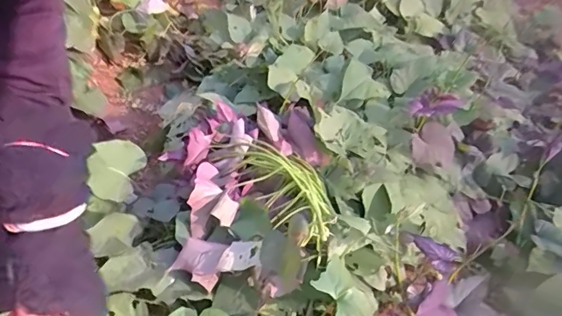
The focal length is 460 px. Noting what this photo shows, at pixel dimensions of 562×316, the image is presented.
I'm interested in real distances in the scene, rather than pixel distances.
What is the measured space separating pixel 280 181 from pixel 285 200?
0.06m

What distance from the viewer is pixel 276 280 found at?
0.72 metres

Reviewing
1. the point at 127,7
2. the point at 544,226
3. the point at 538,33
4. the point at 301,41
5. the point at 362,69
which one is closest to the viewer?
the point at 544,226

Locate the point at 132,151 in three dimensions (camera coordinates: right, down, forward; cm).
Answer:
(-28.2, -1.2, 88.1)

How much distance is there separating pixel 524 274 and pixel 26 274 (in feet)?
2.94

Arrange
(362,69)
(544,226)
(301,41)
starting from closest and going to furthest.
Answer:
1. (544,226)
2. (362,69)
3. (301,41)

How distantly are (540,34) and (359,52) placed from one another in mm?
881

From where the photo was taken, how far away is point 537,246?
0.89 metres

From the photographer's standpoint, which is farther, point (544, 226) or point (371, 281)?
point (544, 226)

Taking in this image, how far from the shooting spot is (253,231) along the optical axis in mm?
755

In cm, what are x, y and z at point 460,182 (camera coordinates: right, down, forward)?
(36.6, 5.0, 94.3)

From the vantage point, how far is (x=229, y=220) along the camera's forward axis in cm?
76.2

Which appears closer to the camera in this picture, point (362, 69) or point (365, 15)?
point (362, 69)

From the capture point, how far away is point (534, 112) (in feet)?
4.12

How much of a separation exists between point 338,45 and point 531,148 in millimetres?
517

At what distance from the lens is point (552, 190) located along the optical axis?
3.174 ft

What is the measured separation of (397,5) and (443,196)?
25.53 inches

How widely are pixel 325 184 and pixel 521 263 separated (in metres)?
0.44

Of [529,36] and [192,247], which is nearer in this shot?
[192,247]

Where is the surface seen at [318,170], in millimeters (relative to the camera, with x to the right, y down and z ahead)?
(74, 25, 905)

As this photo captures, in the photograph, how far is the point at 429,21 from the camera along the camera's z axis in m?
1.32

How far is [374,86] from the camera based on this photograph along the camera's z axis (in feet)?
3.25

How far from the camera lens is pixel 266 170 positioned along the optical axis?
808 millimetres
